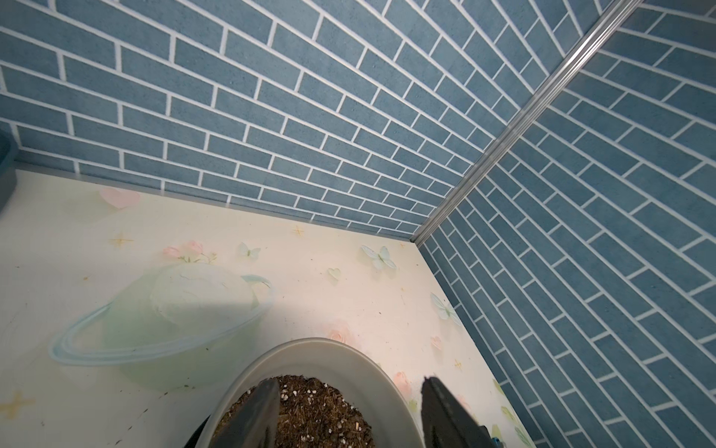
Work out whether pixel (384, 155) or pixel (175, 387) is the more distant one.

pixel (384, 155)

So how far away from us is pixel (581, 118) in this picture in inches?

23.1 inches

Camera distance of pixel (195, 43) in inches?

14.7 inches

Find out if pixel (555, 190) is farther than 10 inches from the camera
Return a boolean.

true

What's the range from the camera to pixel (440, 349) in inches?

23.6 inches

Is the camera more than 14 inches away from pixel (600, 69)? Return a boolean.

true

